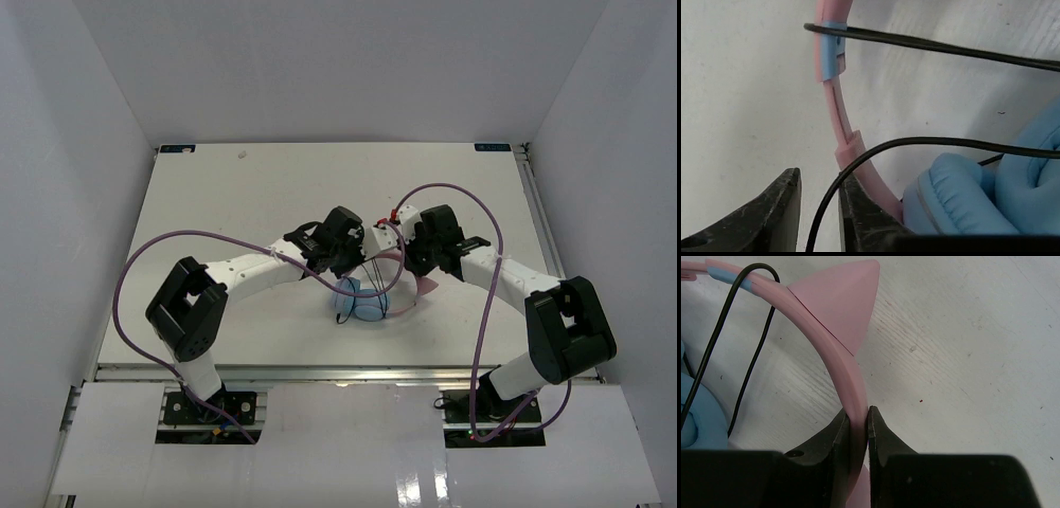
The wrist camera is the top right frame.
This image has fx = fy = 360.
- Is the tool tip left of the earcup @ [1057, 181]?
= Yes.
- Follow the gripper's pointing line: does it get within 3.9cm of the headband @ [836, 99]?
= Yes.
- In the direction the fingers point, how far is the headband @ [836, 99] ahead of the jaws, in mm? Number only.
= 25
